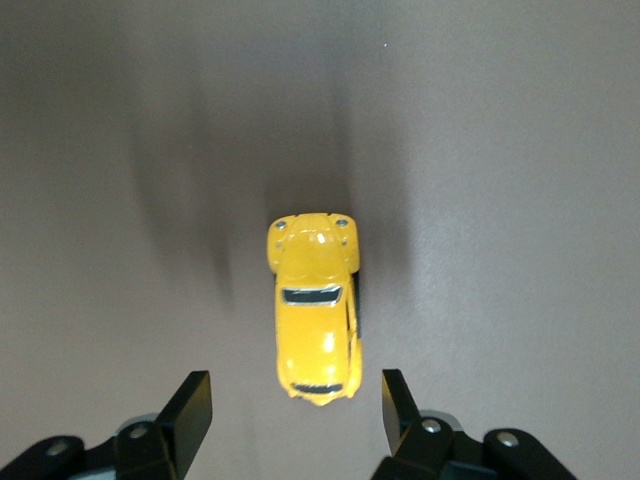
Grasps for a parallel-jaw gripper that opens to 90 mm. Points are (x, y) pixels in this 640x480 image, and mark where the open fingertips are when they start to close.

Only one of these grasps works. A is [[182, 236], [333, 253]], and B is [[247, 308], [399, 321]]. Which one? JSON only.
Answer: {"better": "B", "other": "finger_hits_object"}

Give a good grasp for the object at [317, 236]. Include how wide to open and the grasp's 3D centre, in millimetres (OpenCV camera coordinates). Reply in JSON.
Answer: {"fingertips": [[261, 305], [377, 303]], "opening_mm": 60, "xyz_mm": [-2, 32, 197]}

